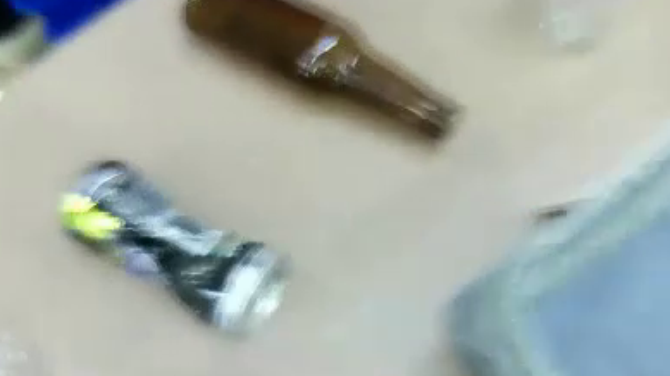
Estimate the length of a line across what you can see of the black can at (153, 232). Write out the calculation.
Real size ≈ 14.0 cm
Edge pixels: (76, 183), (276, 310)
Apparent size = √((276 - 76)² + (310 - 183)²) = 237 px
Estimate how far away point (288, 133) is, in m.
0.392
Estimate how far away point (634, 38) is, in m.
0.408
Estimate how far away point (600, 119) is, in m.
0.392
